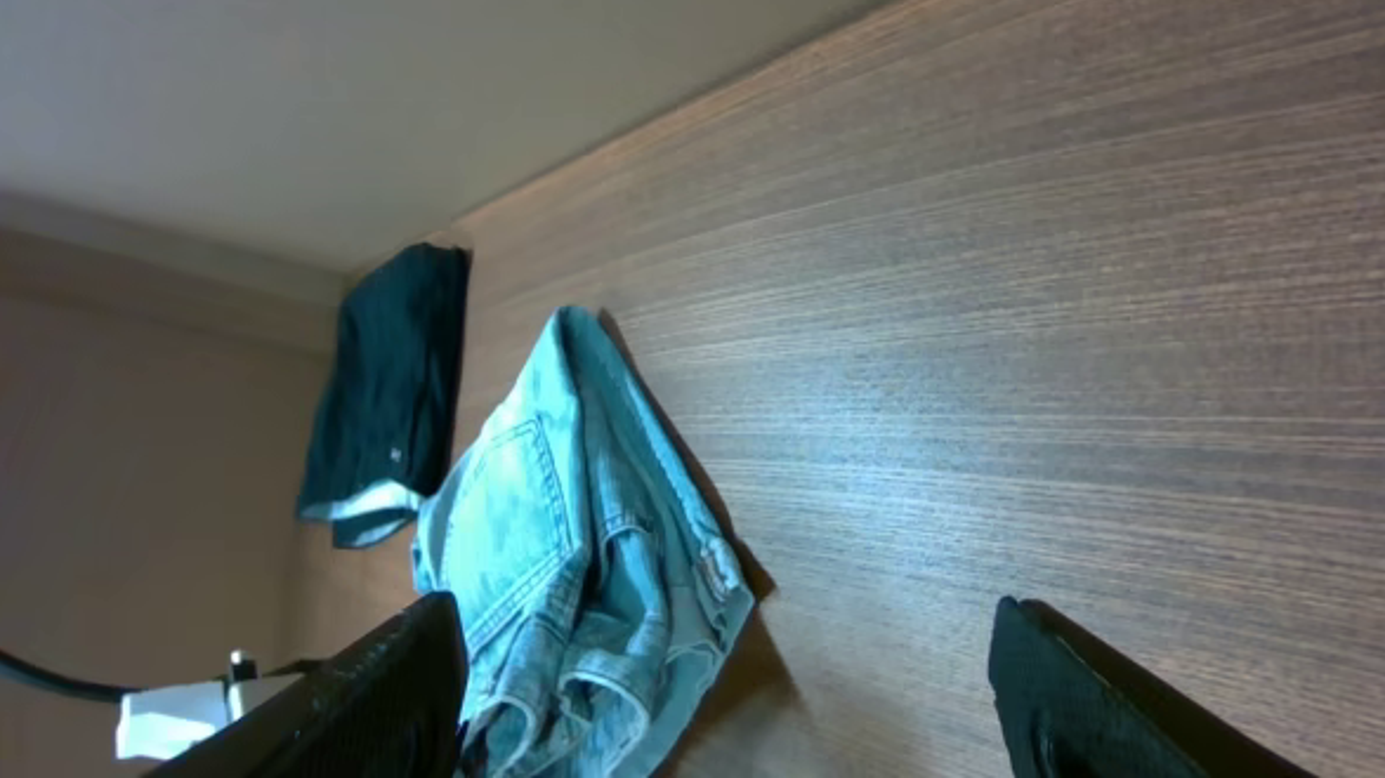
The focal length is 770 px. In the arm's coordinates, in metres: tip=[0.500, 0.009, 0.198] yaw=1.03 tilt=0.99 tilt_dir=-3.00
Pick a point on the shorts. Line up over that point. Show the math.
Shorts: at (591, 566)
Spot straight below the gripper: (1206, 595)
Offset right in the image ≈ -0.274 m
Offset up in the image ≈ 0.008 m
Image right, in the arm's axes = (cos(yaw), sin(yaw)) = (cos(1.03), sin(1.03)) = (0.515, 0.857)
Image up, in the arm's axes = (-sin(yaw), cos(yaw)) = (-0.857, 0.515)
Move = offset right × image right + offset up × image up = -0.274 × (0.515, 0.857) + 0.008 × (-0.857, 0.515) = (-0.148, -0.231) m
New position = tip + move = (0.500, 0.009) + (-0.148, -0.231) = (0.352, -0.222) m
Length of the move = √((-0.148)² + (-0.231)²) = 0.274 m
Lined up already (within 0.02 m)? 0.274 ≥ 0.02, so no
